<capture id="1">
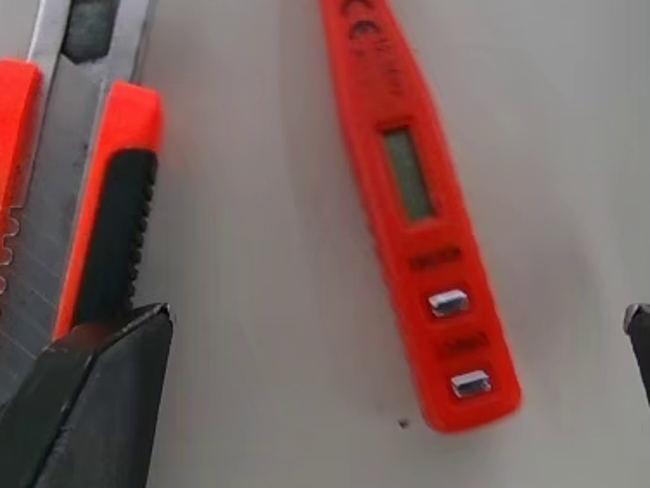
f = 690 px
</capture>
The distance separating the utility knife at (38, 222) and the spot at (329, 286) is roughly 52 millimetres.
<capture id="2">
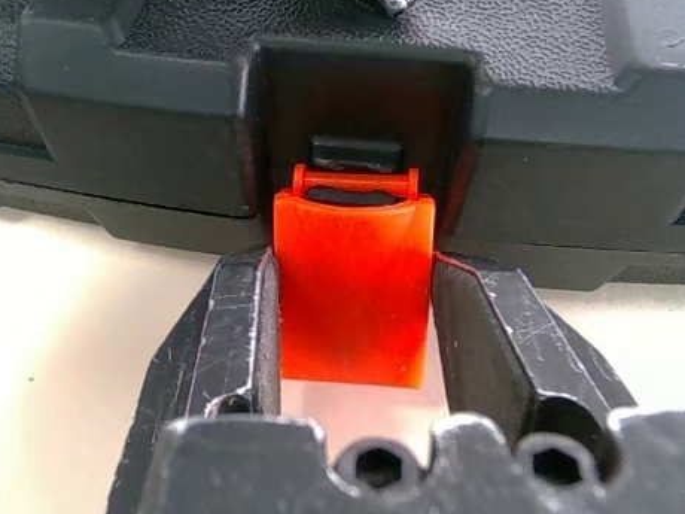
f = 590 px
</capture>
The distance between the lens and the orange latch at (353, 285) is 108 millimetres.
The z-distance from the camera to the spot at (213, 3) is 100 millimetres.
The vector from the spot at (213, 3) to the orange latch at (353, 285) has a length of 55 millimetres.
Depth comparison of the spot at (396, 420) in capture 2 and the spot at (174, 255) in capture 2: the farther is the spot at (174, 255) in capture 2.
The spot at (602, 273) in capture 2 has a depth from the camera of 121 millimetres.
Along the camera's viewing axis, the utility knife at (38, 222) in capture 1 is 119 millimetres out.
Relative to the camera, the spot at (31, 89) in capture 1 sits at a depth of 119 millimetres.
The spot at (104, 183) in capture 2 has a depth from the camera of 112 millimetres.
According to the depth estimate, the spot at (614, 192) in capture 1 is 132 millimetres from the camera.
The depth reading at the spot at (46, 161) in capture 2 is 110 millimetres.
